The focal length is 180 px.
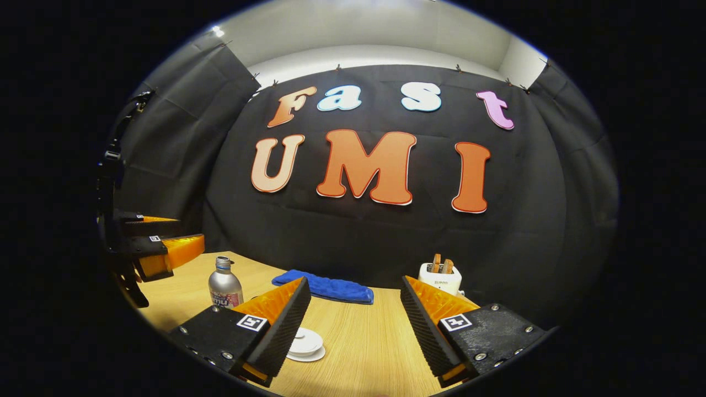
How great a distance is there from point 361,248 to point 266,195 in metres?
0.497

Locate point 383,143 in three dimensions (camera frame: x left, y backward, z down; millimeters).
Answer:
(-109, -637, -260)

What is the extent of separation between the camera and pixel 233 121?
0.937 metres

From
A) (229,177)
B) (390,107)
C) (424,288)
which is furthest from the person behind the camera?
(229,177)

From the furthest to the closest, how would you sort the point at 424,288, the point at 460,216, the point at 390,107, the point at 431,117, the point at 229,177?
the point at 229,177 > the point at 390,107 > the point at 431,117 > the point at 460,216 > the point at 424,288

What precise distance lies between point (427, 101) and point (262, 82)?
156.3cm

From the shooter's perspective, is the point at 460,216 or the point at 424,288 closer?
the point at 424,288

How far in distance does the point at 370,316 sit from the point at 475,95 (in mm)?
1197

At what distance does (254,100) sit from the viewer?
1.006m

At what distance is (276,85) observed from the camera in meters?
1.037

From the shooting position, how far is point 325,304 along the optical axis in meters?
0.452

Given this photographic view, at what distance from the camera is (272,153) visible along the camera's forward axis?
0.776m

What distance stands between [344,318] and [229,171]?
1.005 m

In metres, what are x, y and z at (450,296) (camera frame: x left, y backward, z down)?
(-0.067, -0.093, 0.074)

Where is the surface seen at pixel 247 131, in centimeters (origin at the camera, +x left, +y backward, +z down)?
(68.6, -88.3, -51.8)

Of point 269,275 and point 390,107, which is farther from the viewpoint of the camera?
point 390,107

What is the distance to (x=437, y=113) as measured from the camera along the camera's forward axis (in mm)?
617

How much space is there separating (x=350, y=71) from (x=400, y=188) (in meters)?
1.021

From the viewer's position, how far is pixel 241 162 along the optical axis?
81.3 cm

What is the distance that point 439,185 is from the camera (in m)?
0.561

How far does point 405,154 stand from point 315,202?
40.2cm

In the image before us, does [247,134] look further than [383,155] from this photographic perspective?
Yes

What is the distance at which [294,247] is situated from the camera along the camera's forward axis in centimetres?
67.5
